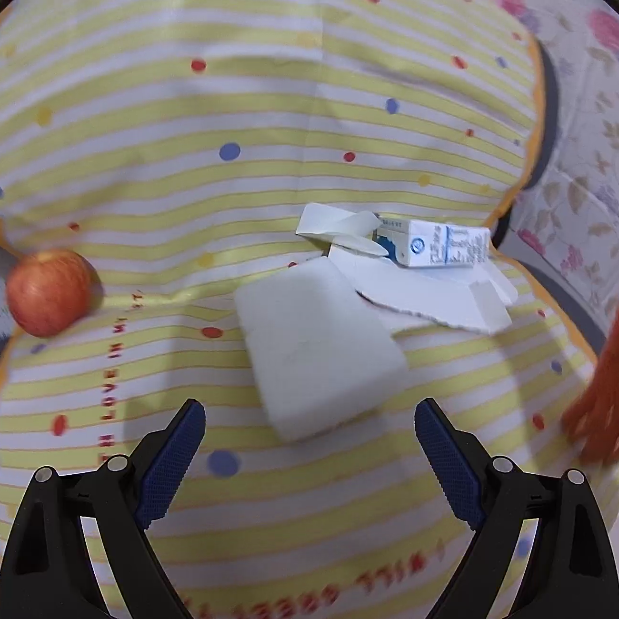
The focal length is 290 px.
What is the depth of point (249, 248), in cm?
24.9
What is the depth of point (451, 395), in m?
0.171
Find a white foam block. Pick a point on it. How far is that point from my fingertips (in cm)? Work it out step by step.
Where the fingertips would meet: pixel (307, 401), depth ≈ 13.1 cm
White foam block: pixel (325, 360), depth ≈ 14.1 cm
Ahead = object depth - fingertip depth = 14.1 - 13.1 = 1.0 cm
Right of the fingertips ≈ 0.8 cm
Down from the fingertips ≈ -1.8 cm
Total distance = √(ahead² + right² + down²) = √(1.0² + 0.8² + (-1.8)²) = 2.2 cm
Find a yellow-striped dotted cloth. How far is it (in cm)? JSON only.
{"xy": [164, 140], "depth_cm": 14.3}
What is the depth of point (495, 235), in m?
0.346
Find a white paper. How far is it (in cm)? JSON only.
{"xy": [323, 222], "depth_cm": 24.8}
